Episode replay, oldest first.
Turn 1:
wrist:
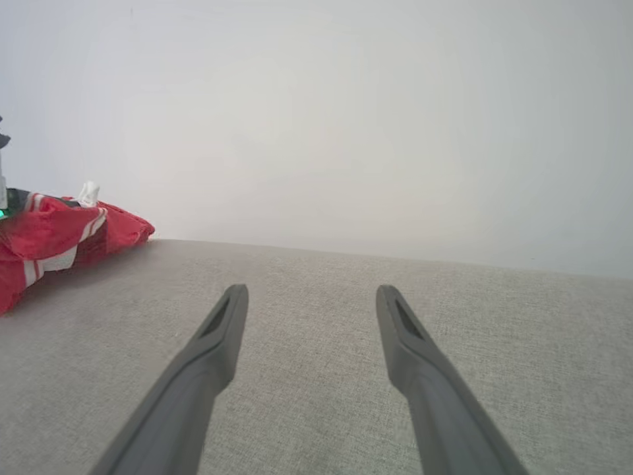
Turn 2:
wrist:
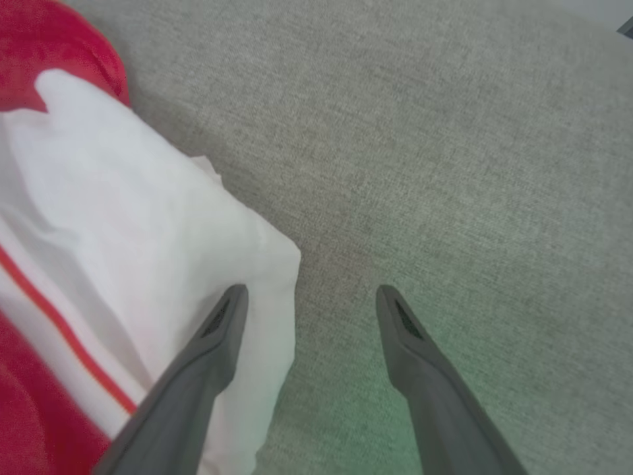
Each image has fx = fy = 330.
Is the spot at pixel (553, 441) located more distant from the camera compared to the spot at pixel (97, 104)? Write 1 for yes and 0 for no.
1
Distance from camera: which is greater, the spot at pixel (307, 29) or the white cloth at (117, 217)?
spot at pixel (307, 29)
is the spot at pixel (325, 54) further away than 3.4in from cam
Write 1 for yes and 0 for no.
1
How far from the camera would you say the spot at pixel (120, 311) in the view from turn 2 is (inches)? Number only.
4.0
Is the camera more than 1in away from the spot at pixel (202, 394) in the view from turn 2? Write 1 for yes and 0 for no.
1
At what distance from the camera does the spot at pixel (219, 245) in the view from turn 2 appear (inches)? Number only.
4.2
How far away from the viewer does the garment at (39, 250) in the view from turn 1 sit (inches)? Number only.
13.4
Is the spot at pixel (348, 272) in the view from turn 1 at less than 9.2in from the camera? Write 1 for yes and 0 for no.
0
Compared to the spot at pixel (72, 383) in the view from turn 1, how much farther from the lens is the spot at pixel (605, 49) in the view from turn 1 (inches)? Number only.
3.7
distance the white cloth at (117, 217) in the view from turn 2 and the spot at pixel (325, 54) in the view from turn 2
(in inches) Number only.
4.7
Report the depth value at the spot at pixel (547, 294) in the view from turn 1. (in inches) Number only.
10.4
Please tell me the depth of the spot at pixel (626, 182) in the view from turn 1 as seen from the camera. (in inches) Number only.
15.0
